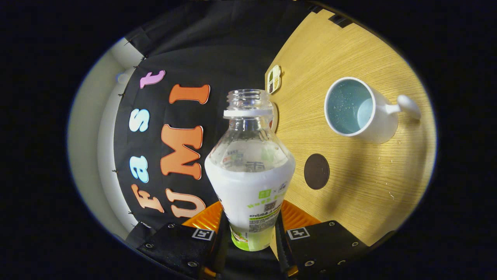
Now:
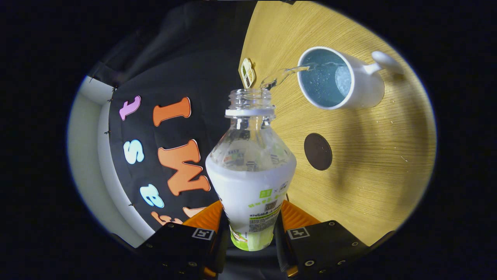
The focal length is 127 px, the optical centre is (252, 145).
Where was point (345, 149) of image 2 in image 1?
[342, 175]
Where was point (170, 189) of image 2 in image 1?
[160, 167]
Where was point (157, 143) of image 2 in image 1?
[165, 119]
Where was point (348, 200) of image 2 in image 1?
hidden
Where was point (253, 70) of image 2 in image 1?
[280, 79]
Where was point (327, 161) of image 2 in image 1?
[323, 182]
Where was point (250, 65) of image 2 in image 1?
[279, 73]
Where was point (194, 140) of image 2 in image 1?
[201, 127]
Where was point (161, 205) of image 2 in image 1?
[145, 180]
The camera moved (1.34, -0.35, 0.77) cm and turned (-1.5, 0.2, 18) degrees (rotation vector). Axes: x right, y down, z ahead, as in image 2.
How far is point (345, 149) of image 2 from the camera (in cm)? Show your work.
In image 1: (342, 175)
Lens distortion: too large to triangulate
Depth by eye ≈ 19.4 cm
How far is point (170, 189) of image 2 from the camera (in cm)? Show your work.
In image 1: (160, 167)
Lens distortion: too large to triangulate
Depth by eye ≈ 65.9 cm
